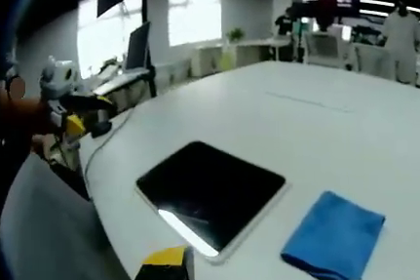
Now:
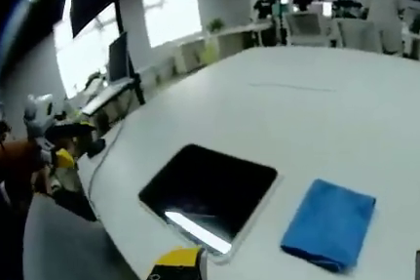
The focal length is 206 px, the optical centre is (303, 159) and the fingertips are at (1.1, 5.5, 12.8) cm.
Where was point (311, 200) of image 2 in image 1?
[318, 211]
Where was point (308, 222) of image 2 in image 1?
[313, 233]
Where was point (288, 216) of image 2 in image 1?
[292, 224]
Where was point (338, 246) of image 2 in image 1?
[343, 261]
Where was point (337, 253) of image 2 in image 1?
[342, 267]
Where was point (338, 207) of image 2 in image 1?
[346, 222]
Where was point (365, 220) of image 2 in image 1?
[373, 238]
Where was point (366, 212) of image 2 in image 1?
[374, 229]
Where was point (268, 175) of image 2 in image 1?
[275, 181]
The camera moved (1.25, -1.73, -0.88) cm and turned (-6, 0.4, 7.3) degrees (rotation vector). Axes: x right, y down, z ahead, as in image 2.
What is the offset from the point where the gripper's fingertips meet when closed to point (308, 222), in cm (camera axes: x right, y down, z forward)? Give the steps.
In image 1: (313, 233)
Lens distortion: small
Corrected for the turn = (313, 233) rotated by (6, -0.4, -7.3) degrees = (319, 208)
Disparity in y = 208 - 222 = -14 px
Pixels from centre = 208 - 159 = 49 px
Depth = (focal length · move down - pixels from centre · move ahead) / disparity = (206 · (-1.73) - 49 · (-0.88)) / (-14) = (-356.38 - (-43.12)) / (-14) = -313.26 / (-14) = 22.4 cm
Right of the camera ≈ 0.5 cm
Down from the camera ≈ 7.1 cm
From the fingertips = (right, down, depth) - fingertips = (0.5, 7.1, 22.4) - (1.1, 5.5, 12.8) = (-0.6, 1.6, 9.6) cm
Is that point where the fingertips would close? no
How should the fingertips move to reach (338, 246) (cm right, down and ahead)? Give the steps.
In image 1: (343, 261)
Lens distortion: too large to triangulate
Depth by eye ≈ 20.3 cm
Right of the camera ≈ 3.7 cm
Down from the camera ≈ 9.2 cm
From the fingertips = (right, down, depth) - fingertips = (3.7, 9.2, 20.3) - (1.1, 5.5, 12.8) = (2.6, 3.7, 7.5) cm
Is that point where the fingertips would close? no
